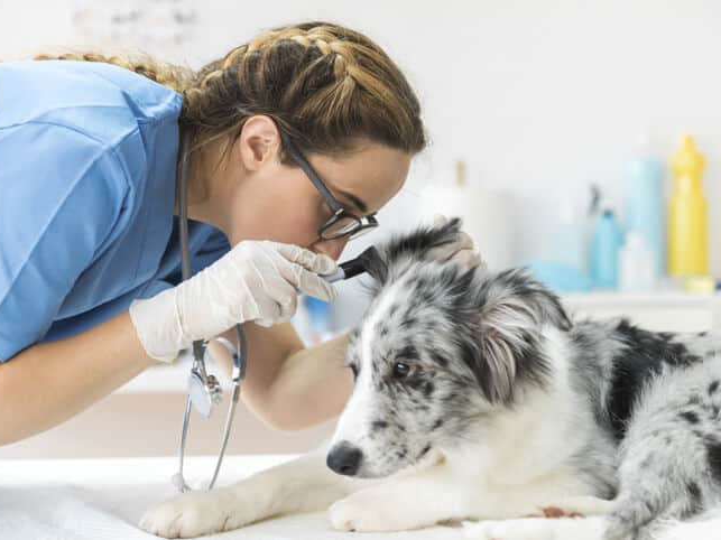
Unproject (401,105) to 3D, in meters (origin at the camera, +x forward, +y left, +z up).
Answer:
(1.59, -0.08, 0.31)

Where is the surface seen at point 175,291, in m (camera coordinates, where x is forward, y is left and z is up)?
(1.45, 0.32, -0.04)

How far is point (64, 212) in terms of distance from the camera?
131 centimetres

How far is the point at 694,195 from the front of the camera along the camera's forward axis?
12.0 ft

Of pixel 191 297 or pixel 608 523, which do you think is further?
pixel 191 297

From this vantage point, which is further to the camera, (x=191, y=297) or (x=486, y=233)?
(x=486, y=233)

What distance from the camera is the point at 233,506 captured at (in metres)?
1.33

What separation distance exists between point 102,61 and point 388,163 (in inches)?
26.7

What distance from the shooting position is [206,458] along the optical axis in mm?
1936

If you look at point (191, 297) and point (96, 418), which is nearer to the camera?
point (191, 297)

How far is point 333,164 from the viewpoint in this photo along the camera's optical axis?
1.55 metres

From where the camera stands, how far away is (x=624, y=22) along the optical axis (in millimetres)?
3817

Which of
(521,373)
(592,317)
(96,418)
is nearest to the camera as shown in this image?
(521,373)

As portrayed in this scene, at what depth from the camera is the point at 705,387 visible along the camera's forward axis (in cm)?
132

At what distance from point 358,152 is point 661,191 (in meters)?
2.58

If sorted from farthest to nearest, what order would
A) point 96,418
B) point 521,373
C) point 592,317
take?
point 96,418 → point 592,317 → point 521,373

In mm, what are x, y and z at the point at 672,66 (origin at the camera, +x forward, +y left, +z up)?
(3825, -1406, 918)

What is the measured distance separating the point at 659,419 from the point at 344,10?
2.95 metres

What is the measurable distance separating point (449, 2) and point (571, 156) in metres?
0.89

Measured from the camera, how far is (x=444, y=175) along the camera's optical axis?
3885mm

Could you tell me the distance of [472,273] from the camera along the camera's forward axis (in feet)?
4.78

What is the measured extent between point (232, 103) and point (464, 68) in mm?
2447

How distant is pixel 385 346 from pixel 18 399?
586 millimetres
